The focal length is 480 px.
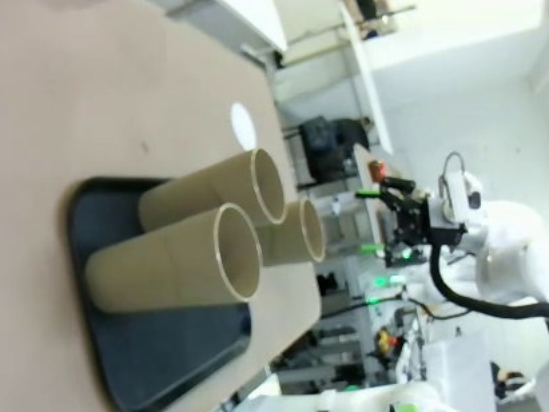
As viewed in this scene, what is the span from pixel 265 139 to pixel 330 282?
183.2 cm

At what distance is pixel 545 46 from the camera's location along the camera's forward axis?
3.793 m

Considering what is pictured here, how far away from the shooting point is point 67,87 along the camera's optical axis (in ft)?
1.611

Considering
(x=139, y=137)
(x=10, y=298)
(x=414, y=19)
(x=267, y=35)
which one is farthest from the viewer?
(x=414, y=19)

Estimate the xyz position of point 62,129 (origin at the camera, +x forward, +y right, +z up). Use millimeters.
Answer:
(468, -218, 84)

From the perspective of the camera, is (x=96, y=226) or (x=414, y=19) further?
(x=414, y=19)

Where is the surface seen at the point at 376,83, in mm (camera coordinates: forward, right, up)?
(4151, 903, 1080)

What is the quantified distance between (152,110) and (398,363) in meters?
2.137

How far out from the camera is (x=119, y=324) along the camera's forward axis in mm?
478

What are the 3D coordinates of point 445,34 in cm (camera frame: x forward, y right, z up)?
(367.0, 141.5, 141.5)

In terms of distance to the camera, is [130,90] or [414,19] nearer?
[130,90]

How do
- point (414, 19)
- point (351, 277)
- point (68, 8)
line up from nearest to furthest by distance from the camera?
1. point (68, 8)
2. point (351, 277)
3. point (414, 19)

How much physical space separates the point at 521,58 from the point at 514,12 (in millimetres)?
650

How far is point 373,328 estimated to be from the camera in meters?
2.225

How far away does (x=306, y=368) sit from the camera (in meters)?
2.585

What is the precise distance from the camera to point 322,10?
4.252m

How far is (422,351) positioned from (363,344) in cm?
49.7

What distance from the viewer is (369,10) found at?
4442 mm

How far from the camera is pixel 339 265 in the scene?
2654 millimetres

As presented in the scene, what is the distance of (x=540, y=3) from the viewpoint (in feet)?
11.128

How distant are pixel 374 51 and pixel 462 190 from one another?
135.57 inches

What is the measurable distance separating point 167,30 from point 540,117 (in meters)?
4.771

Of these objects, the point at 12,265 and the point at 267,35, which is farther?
the point at 267,35
